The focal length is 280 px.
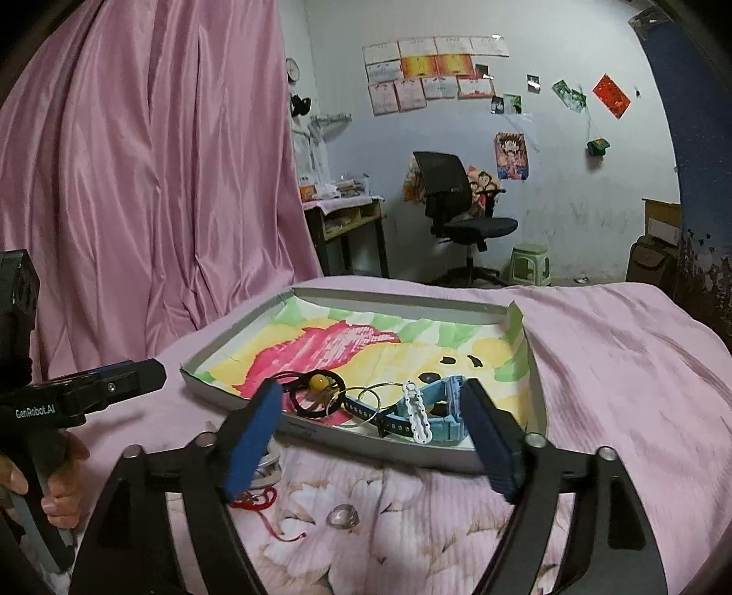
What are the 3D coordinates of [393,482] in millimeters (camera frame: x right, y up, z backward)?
(17, -122, -170)

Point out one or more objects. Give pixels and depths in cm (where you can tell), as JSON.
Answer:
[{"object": "clip", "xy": [270, 462], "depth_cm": 17.0}, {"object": "pink curtain", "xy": [137, 183]}, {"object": "blue watch", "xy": [439, 403]}, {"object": "desk", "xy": [348, 220], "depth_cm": 143.0}, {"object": "office chair", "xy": [458, 206], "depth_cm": 168.2}, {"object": "silver ring", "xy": [342, 515]}]

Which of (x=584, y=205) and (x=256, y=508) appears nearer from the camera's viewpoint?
(x=256, y=508)

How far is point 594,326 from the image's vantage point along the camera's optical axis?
31.1cm

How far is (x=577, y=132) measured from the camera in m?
1.38

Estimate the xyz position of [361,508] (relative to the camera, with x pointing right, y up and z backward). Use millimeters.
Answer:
(-5, -133, -152)

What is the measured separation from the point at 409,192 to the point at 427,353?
191.2 centimetres

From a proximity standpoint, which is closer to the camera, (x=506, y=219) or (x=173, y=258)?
(x=173, y=258)

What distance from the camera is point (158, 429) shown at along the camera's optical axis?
0.654 feet

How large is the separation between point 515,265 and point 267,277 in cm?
166.0

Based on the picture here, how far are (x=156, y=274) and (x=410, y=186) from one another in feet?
6.05

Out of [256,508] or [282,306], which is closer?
[256,508]

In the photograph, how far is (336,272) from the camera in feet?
7.22

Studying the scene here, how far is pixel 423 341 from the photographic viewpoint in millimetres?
345

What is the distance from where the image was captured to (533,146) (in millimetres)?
1560

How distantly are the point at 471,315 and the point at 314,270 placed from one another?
2.487 feet

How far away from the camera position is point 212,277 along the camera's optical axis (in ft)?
2.63

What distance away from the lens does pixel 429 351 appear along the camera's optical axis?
0.33m
